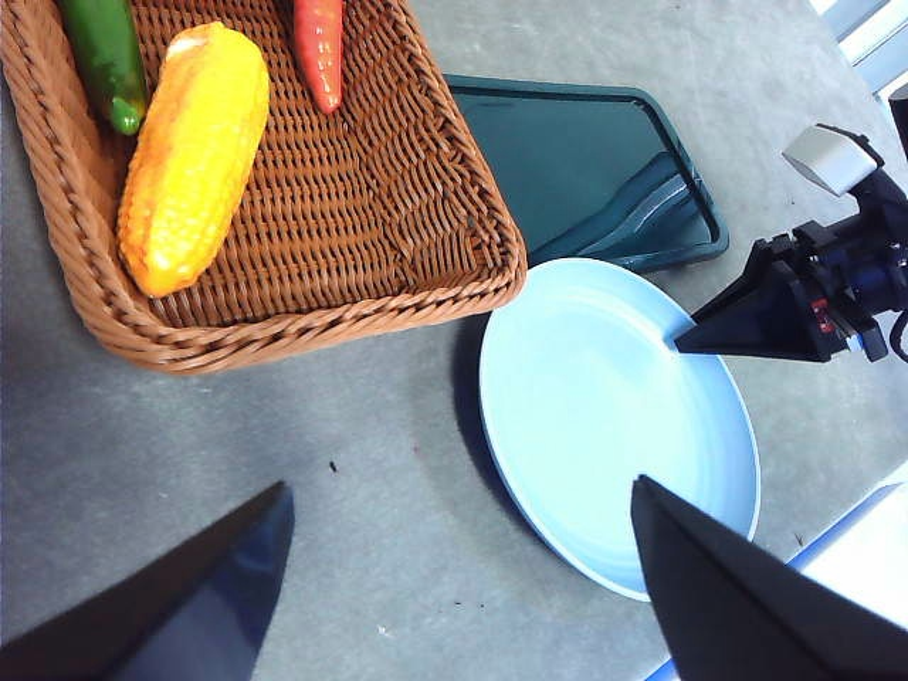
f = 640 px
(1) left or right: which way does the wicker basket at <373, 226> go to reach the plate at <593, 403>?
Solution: right
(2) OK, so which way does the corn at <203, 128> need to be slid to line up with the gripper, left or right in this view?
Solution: right
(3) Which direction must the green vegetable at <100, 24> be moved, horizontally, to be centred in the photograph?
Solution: right
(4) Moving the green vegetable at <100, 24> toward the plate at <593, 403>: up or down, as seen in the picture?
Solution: down
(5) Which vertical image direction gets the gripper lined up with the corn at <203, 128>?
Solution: up
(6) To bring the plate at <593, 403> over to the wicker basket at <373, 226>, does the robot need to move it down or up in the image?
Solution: up
